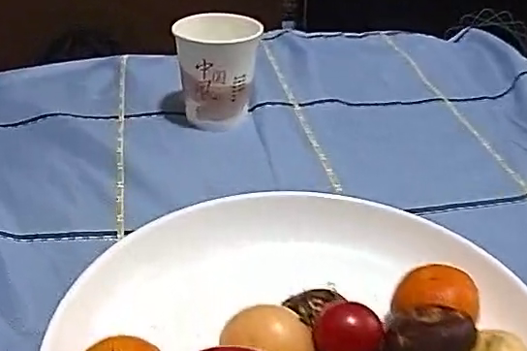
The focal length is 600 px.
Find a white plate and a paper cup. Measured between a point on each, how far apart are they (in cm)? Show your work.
White plate: at (183, 271), depth: about 33.0 cm
Paper cup: at (216, 45), depth: about 44.0 cm
Gap across the image: about 16.8 cm
Depth gap = 44.0 - 33.0 = 11.0 cm
Straight-line distance = sqrt(gap across the image^2 + depth gap^2) = sqrt(16.8^2 + 11.0^2) = 20.1 cm
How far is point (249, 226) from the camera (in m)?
0.352
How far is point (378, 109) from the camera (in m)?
0.535
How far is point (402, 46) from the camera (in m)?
0.653
